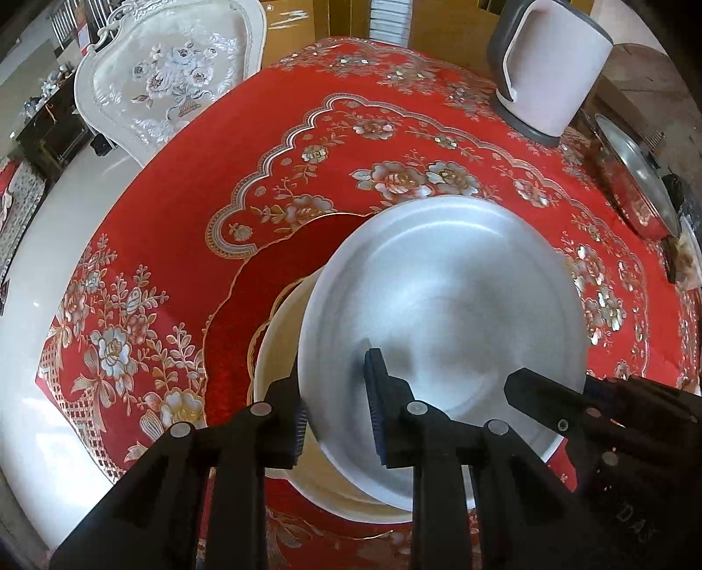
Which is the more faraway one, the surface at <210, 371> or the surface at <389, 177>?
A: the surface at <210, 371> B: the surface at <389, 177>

B

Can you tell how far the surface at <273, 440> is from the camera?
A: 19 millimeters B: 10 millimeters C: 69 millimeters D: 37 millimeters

C

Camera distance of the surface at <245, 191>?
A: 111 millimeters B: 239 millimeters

B

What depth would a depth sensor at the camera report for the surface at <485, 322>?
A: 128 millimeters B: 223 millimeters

A

